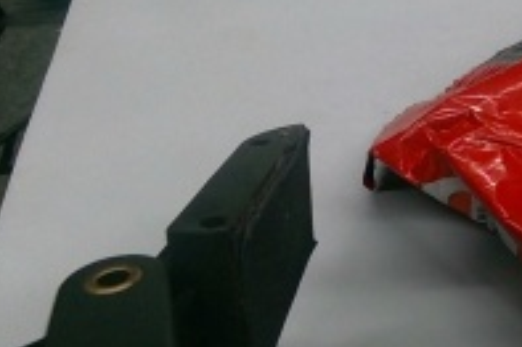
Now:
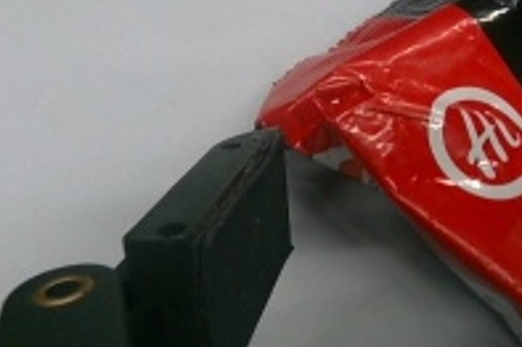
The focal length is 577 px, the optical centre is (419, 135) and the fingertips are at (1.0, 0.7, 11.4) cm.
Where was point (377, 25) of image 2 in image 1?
[484, 70]
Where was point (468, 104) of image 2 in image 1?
out of view
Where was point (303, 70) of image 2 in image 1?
[412, 111]
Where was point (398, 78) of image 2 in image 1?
[507, 109]
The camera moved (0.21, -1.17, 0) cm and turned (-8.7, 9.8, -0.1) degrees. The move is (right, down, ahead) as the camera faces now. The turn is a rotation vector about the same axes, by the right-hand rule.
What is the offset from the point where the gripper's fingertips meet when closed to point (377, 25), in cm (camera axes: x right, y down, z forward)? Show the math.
In image 1: (484, 70)
Lens distortion: small
Without the rotation = (484, 70) rotated by (8.7, -9.8, 0.1) degrees = (385, -21)
Shift in y = -21 - 25 = -46 px
Pixels from centre = -21 - 135 = -156 px
Depth = (focal length · move down - pixels from centre · move ahead) / shift = (577 · (-1.17) - (-156) · 0) / (-46) = (-675.09 - 0) / (-46) = -675.09 / (-46) = 14.7 cm
Right of the camera = (x - centre x) · depth / focal length = (377 - 419) · 14.7 / 577 = -1.1 cm
Down from the camera = (y - centre y) · depth / focal length = (25 - 135) · 14.7 / 577 = -2.8 cm
From the fingertips = (right, down, depth) - fingertips = (-1.1, -2.8, 14.7) - (1.0, 0.7, 11.4) = (-2.1, -3.5, 3.3) cm
If I closed now, would that point be between the fingertips? no
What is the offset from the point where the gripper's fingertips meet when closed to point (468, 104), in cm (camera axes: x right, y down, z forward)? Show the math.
In image 1: out of view, so can't triangulate
Depth ≈ 12.3 cm
Right of the camera = (x - centre x) · depth / focal length = (468 - 419) · 12.3 / 577 = 1.0 cm
Down from the camera = (y - centre y) · depth / focal length = (104 - 135) · 12.3 / 577 = -0.7 cm
From the fingertips = (right, down, depth) - fingertips = (1.0, -0.7, 12.3) - (1.0, 0.7, 11.4) = (0.0, -1.4, 0.9) cm
If I closed now, would that point be between the fingertips? maybe
